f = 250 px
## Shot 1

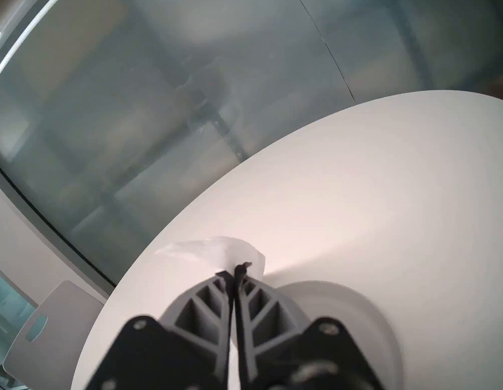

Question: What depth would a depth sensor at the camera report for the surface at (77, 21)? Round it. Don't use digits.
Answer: Seventy centimetres.

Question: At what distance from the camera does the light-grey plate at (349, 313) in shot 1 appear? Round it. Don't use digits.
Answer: Twenty centimetres.

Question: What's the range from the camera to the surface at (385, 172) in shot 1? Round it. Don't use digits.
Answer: Thirty-four centimetres.

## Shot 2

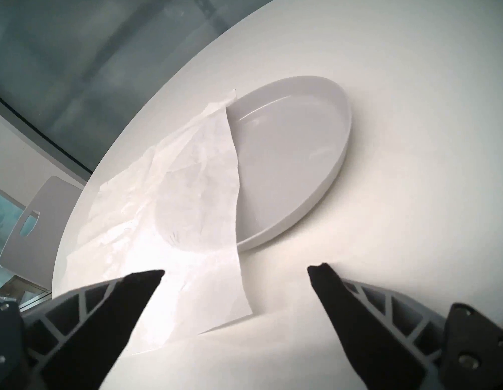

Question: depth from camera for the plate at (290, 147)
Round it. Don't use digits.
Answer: Twenty centimetres.

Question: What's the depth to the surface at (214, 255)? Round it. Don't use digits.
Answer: Seventeen centimetres.

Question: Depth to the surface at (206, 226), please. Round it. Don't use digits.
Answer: Nineteen centimetres.

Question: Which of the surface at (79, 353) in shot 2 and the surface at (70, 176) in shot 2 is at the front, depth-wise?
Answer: The surface at (79, 353) in shot 2.

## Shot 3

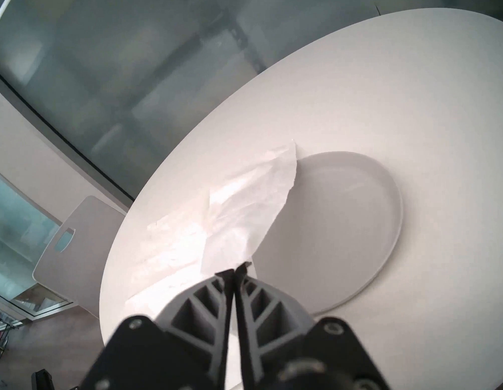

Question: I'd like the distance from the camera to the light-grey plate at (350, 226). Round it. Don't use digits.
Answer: Twenty-one centimetres.

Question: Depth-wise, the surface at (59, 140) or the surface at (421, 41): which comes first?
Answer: The surface at (421, 41).

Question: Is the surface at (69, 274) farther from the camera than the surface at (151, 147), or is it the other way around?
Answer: The surface at (151, 147).

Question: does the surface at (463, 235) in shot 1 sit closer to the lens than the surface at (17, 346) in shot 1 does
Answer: Yes.

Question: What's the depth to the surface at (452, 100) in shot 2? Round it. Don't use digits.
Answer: Fourteen centimetres.

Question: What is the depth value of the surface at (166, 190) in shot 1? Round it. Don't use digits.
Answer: Ninety-eight centimetres.

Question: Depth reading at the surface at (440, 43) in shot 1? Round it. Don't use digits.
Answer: Seventy-seven centimetres.

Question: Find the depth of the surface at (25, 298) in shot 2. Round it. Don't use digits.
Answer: Two hundred thirty-eight centimetres.

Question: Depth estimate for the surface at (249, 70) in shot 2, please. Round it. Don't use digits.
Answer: Thirty-seven centimetres.

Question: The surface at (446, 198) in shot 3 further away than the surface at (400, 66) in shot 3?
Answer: No.

